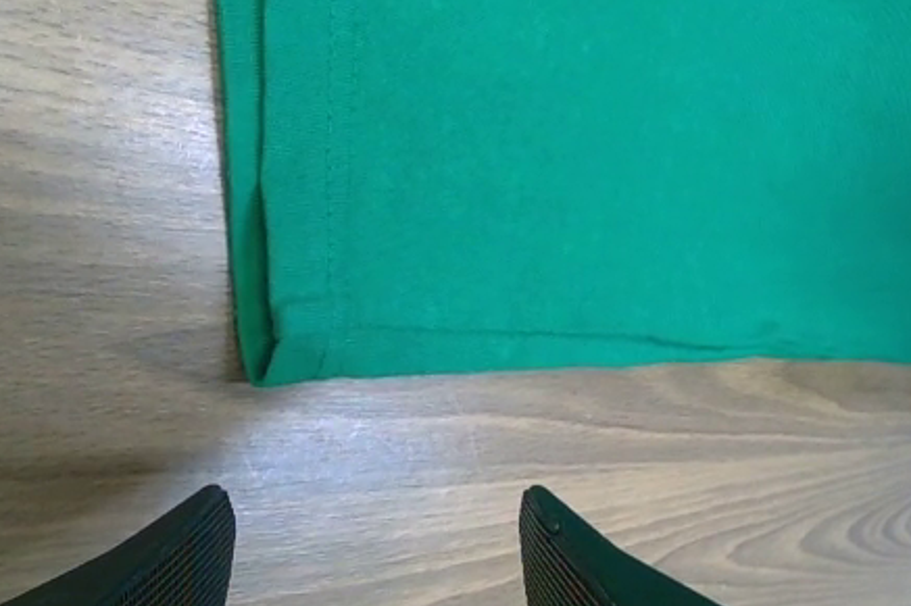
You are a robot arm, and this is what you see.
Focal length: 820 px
remaining gripper advance to the cloth located at (570, 130) (mm): 97
lateral correction for the cloth located at (570, 130): right
